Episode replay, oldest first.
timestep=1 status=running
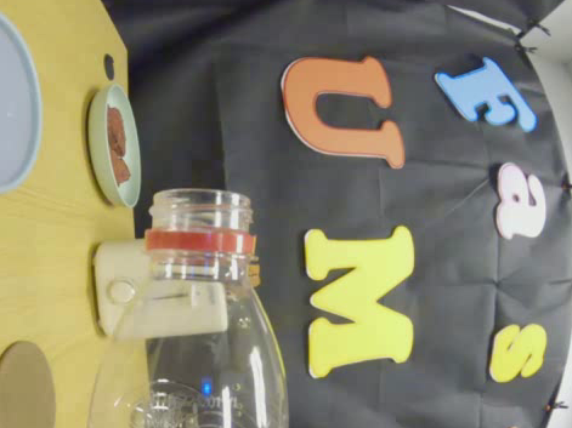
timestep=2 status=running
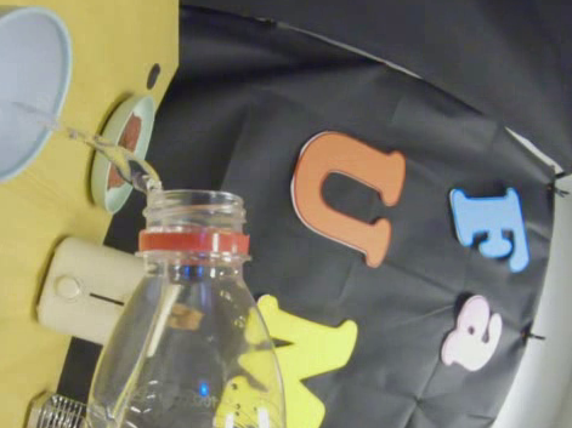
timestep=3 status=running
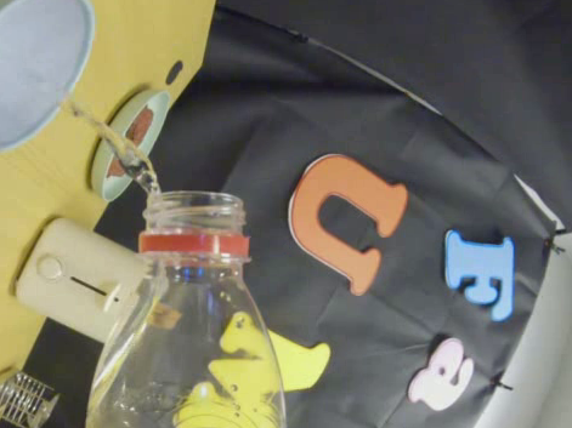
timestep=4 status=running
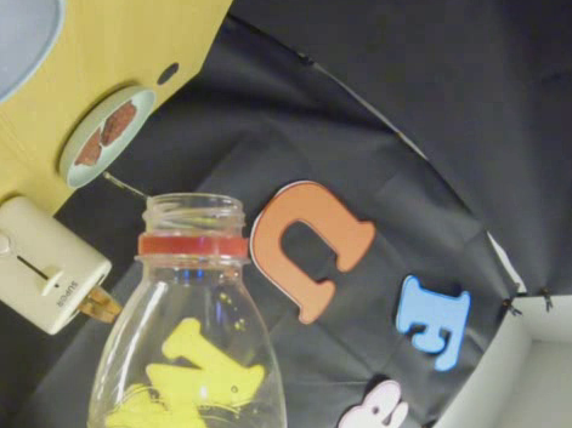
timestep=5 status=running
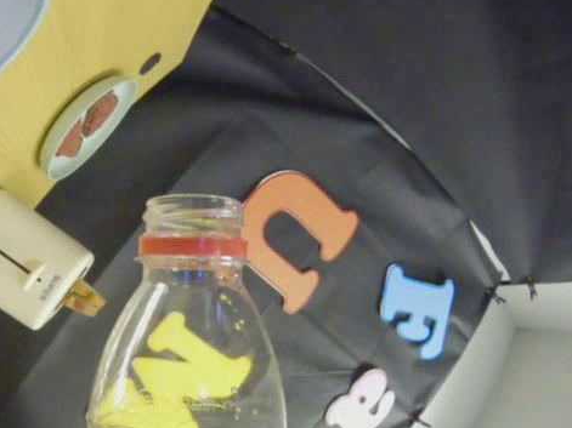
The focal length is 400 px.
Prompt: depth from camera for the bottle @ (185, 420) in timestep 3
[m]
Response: 0.083

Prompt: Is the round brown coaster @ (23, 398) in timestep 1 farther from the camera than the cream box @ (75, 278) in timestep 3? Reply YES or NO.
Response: NO

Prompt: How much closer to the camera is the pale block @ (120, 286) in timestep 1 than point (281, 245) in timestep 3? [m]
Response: 0.512

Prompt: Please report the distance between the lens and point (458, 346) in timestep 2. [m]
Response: 1.062

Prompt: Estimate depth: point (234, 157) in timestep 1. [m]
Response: 0.826

